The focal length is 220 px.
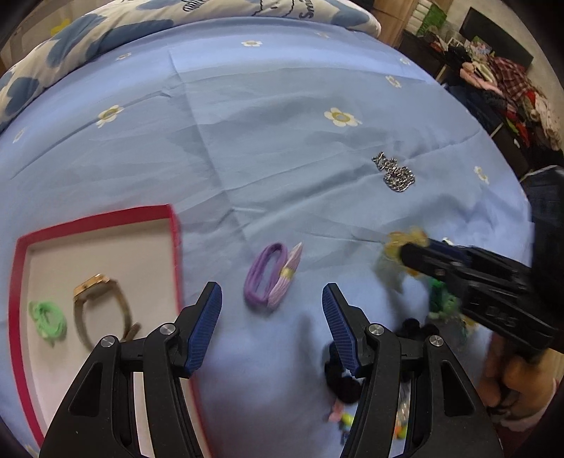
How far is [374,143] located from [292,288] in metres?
0.21

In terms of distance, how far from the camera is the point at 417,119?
301 mm

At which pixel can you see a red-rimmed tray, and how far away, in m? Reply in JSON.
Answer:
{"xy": [176, 246], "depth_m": 0.134}

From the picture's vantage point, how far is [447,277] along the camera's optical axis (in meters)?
0.10

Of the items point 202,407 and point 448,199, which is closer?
point 202,407

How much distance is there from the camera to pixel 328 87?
0.932 feet

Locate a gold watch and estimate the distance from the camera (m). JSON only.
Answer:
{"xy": [102, 310], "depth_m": 0.125}

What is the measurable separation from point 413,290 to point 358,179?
0.406ft

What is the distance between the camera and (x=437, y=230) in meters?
0.19

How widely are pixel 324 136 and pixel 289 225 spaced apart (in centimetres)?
12.7

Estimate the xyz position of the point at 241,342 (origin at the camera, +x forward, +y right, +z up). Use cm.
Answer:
(13.3, -2.0, -7.5)

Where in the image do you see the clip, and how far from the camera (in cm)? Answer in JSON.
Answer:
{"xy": [403, 240], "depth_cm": 15.2}

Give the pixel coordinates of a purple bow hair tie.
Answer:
[273,278]

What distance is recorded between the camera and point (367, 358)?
2.52 inches

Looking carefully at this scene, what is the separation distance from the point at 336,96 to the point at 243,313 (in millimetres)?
320

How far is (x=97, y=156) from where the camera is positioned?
18.2 cm

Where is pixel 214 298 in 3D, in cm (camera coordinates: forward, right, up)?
(10.7, -3.0, -3.5)

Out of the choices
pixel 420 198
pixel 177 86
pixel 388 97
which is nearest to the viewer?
pixel 420 198

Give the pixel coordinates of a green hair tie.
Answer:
(48, 321)

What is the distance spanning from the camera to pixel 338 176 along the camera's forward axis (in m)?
0.21

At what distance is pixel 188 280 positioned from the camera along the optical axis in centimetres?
14.8

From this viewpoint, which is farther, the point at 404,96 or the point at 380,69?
the point at 380,69
